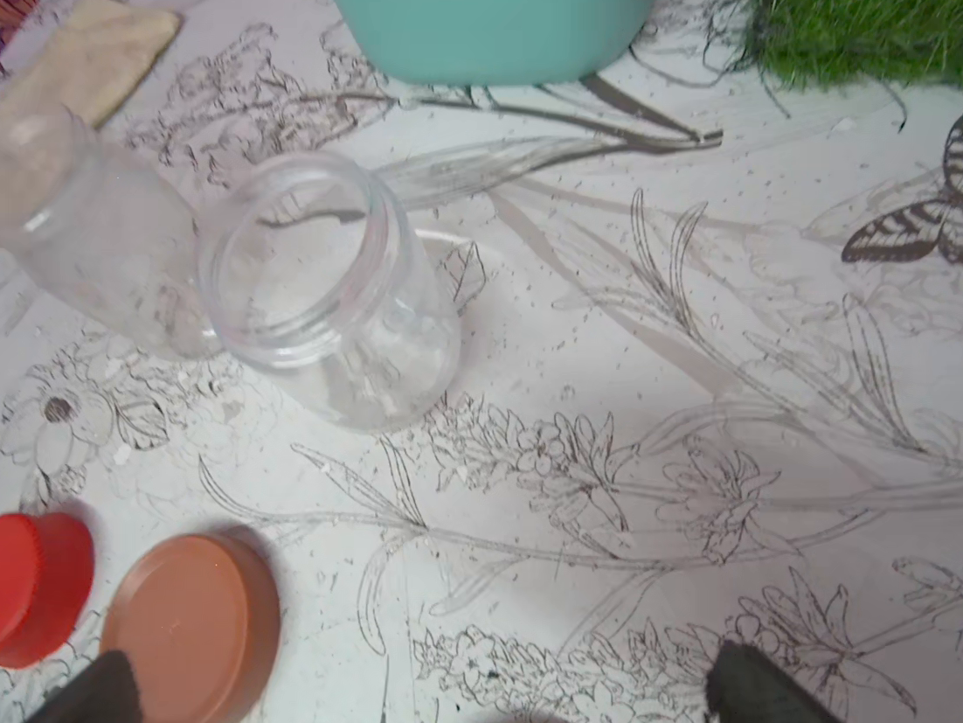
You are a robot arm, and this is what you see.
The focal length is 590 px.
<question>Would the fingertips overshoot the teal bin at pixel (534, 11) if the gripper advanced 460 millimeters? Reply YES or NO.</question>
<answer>YES</answer>
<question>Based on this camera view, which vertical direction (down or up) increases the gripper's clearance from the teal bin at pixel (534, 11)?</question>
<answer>down</answer>
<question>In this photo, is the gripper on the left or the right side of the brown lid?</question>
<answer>right</answer>
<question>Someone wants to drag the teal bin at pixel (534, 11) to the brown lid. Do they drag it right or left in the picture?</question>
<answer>left</answer>
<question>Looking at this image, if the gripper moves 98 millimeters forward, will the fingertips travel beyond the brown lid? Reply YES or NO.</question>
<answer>NO</answer>
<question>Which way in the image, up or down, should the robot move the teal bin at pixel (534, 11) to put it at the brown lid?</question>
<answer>down</answer>
